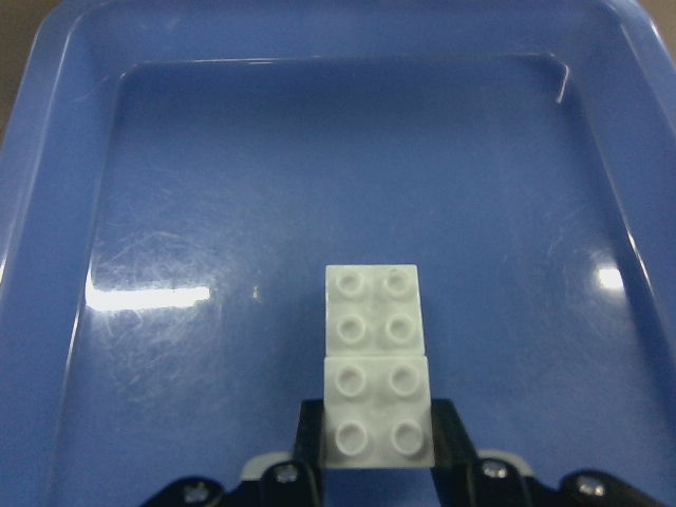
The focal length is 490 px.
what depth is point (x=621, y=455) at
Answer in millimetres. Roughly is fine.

Roughly 162 mm.

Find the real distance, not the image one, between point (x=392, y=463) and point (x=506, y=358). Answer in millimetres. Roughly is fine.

Roughly 64 mm.

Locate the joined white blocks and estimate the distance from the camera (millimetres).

(x=375, y=317), 157 mm

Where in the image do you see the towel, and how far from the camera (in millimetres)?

No towel visible.

